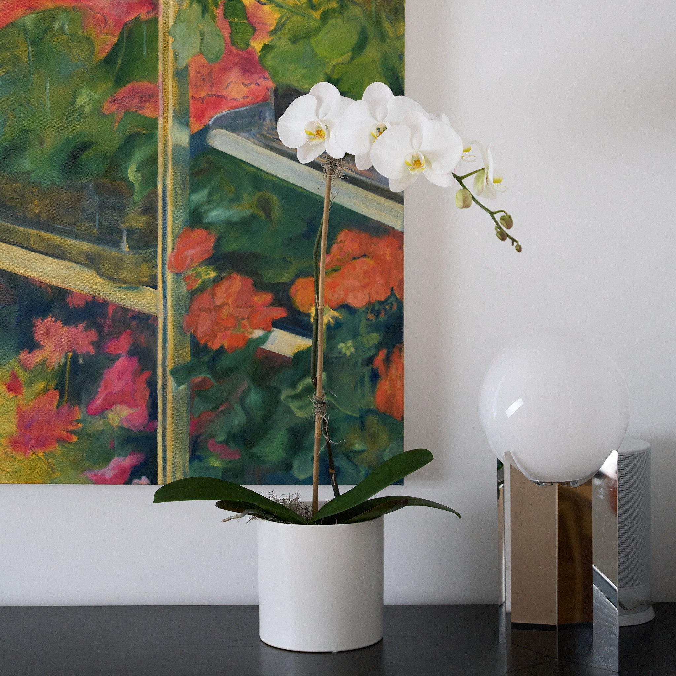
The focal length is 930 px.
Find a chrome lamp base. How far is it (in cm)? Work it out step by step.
Location: (558, 568)
Endpoints: (556, 483), (562, 659)
Apparent size = √((562 − 556)² + (659 − 483)²) = 176 px
True size ≈ 20.9 cm
Distance = focal length × true size ÷ apparent size = 930 × 20.9 ÷ 176 = 110.4 cm
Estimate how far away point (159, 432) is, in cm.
127.9
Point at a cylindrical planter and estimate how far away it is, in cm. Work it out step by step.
Location: (321, 585)
Endpoints: (312, 652), (328, 526)
Apparent size = √((328 − 312)² + (652 − 526)²) = 127 px
True size ≈ 14.9 cm
Distance = focal length × true size ÷ apparent size = 930 × 14.9 ÷ 127 = 109.1 cm
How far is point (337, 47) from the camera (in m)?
1.277
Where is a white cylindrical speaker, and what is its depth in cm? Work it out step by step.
Location: (633, 532)
Endpoints: (633, 439), (635, 623)
Apparent size = √((635 − 633)² + (623 − 439)²) = 184 px
True size ≈ 23.4 cm
Distance = focal length × true size ÷ apparent size = 930 × 23.4 ÷ 184 = 118.3 cm
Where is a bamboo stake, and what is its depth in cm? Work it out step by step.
Location: (320, 355)
Endpoints: (315, 512), (328, 169)
Apparent size = √((328 − 315)² + (512 − 169)²) = 343 px
True size ≈ 40.9 cm
Distance = focal length × true size ÷ apparent size = 930 × 40.9 ÷ 343 = 110.9 cm
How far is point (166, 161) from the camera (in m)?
1.282
